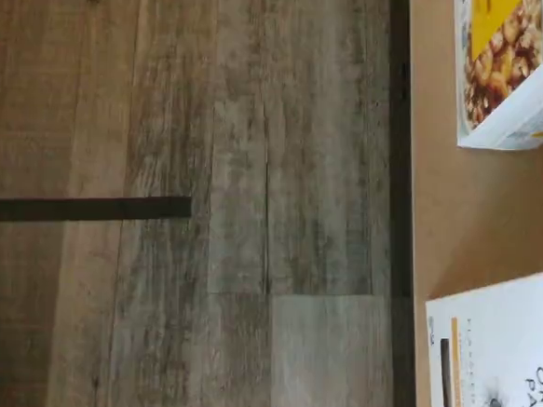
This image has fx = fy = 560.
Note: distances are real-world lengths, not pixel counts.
The vector from point (x=346, y=0) to point (x=35, y=83) has a length of 0.285 metres.
The z-distance from the camera to point (x=346, y=0) is 0.519 metres.
distance from point (x=365, y=64) to point (x=14, y=194) is roughly 0.320 metres
Checking point (x=481, y=258) against point (x=365, y=64), the farther from the camera turns out to be point (x=365, y=64).
Point (x=159, y=310) sits 0.451 metres from the camera.
Taking depth into account, point (x=159, y=310) and point (x=527, y=332) are 0.300 metres apart.
